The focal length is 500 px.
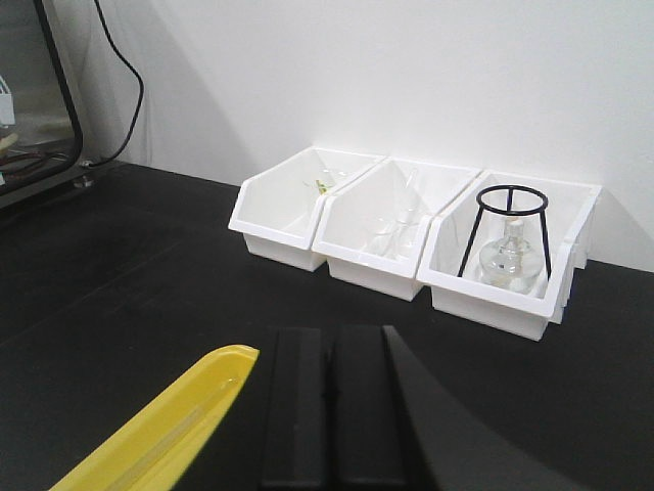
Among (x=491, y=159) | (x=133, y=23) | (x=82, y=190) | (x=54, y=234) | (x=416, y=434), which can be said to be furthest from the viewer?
(x=82, y=190)

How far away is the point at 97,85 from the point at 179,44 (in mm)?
323

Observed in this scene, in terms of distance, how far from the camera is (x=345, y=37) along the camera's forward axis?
77.9 cm

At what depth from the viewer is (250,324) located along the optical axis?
644 millimetres

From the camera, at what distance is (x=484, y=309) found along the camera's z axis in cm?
58.7

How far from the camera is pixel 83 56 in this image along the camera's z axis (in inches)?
46.24

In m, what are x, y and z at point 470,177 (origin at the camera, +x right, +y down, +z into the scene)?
(0.210, -0.076, 0.734)

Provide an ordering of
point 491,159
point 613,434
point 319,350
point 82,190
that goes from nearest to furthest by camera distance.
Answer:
point 319,350, point 613,434, point 491,159, point 82,190

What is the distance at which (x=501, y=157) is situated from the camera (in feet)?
2.377

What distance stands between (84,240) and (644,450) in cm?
85.8

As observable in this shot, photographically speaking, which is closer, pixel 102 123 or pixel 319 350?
pixel 319 350

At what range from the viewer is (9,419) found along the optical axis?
21.05 inches

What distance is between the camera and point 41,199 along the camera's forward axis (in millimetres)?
1056

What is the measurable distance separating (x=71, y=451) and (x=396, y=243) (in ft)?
1.637

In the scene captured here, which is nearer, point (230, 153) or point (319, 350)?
point (319, 350)

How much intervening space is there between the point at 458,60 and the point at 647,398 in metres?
0.466

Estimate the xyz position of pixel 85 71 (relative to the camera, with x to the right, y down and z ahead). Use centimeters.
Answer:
(-56.4, -37.3, 119.2)

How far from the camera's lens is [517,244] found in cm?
62.6

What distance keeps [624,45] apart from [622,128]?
9.8 centimetres

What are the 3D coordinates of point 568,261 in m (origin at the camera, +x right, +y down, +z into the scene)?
(0.257, 0.034, 0.539)

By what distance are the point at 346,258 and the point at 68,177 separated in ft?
2.404

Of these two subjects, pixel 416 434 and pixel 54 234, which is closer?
pixel 416 434

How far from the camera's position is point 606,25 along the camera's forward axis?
1.928 feet
